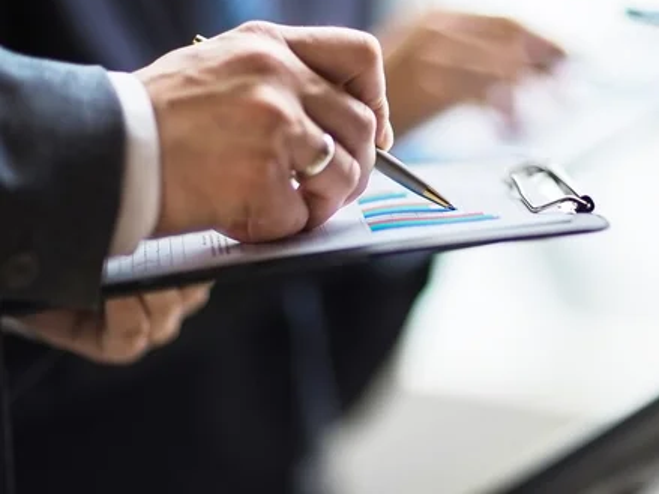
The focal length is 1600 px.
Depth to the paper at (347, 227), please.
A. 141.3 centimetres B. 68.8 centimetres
B. 68.8 centimetres
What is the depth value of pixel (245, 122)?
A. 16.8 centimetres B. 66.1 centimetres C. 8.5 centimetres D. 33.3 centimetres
B. 66.1 centimetres
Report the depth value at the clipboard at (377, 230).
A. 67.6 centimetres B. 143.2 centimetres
A. 67.6 centimetres
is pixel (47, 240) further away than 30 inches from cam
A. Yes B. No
B. No
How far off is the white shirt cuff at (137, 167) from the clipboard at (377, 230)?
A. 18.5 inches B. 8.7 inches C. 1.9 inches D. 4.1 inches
D. 4.1 inches
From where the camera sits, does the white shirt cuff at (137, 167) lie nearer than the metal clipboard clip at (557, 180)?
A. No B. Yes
B. Yes
